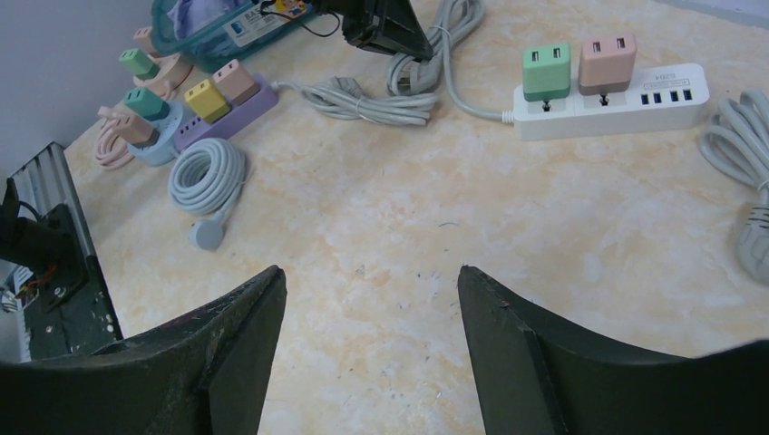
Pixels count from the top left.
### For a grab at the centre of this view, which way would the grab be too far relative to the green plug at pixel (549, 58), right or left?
left

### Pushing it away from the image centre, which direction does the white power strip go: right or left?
right

